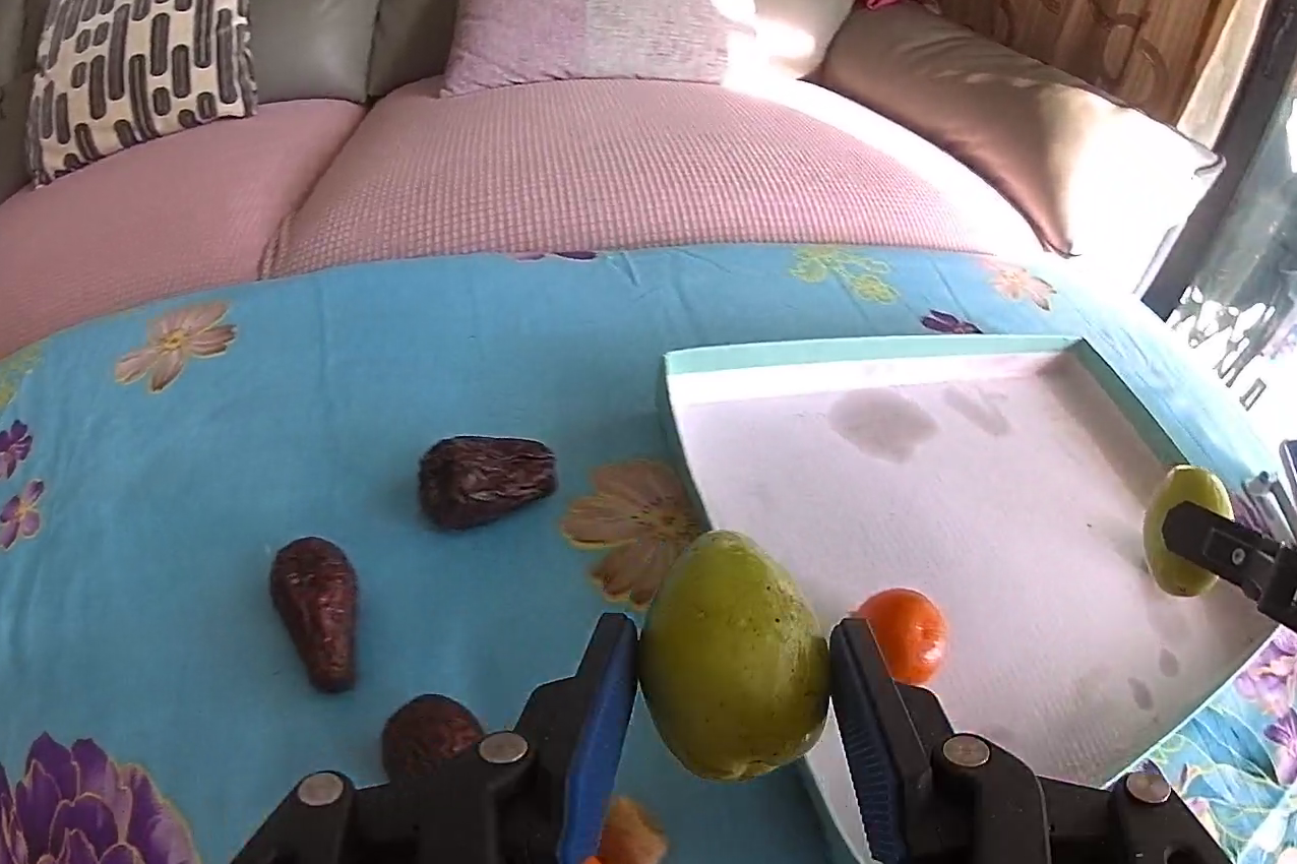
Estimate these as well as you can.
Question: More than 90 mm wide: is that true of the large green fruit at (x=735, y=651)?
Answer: No

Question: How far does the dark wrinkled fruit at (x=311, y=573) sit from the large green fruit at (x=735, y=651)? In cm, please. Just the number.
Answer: 15.8

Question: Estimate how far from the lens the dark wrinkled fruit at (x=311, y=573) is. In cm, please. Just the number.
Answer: 17.5

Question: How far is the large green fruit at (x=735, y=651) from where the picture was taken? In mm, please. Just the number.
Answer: 105

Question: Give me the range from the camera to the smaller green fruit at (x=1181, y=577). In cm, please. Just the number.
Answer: 17.9

